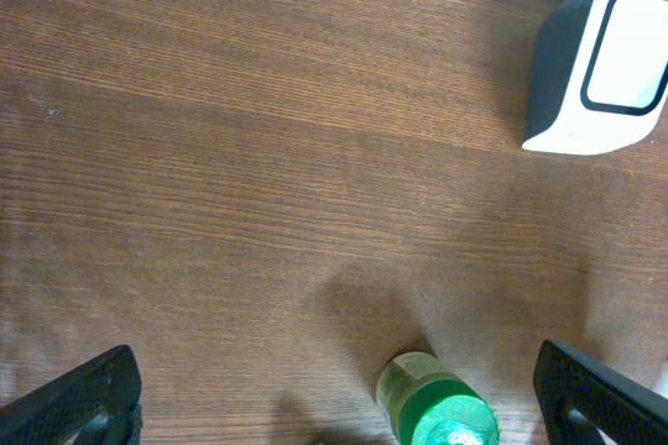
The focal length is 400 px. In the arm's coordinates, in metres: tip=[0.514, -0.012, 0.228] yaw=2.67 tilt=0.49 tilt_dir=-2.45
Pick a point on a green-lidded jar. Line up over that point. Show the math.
Green-lidded jar: at (439, 414)
Spot straight below the gripper: (280, 260)
Gap right in the image ≈ 0.104 m
Gap up in the image ≈ -0.098 m
Image right, in the arm's axes = (cos(yaw), sin(yaw)) = (cos(2.67), sin(2.67)) = (-0.891, 0.454)
Image up, in the arm's axes = (-sin(yaw), cos(yaw)) = (-0.454, -0.891)
Move = gap right × image right + gap up × image up = 0.104 × (-0.891, 0.454) + (-0.098) × (-0.454, -0.891) = (-0.048, 0.135) m
Target = tip + move = (0.514, -0.012) + (-0.048, 0.135) = (0.466, 0.123) m
Length of the move = √((-0.048)² + 0.135²) = 0.143 m
Lined up before the move (within 0.02 m)? 0.143 ≥ 0.02, so no
